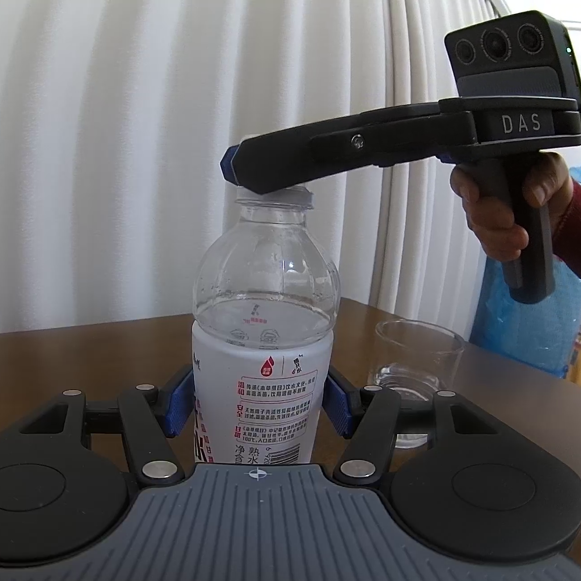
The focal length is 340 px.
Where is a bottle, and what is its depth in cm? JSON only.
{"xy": [267, 289], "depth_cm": 11.2}
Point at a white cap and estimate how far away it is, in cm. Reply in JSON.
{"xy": [284, 196], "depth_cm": 11.5}
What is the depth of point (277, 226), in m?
0.117
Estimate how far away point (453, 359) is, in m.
0.206
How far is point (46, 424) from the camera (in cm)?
7.6
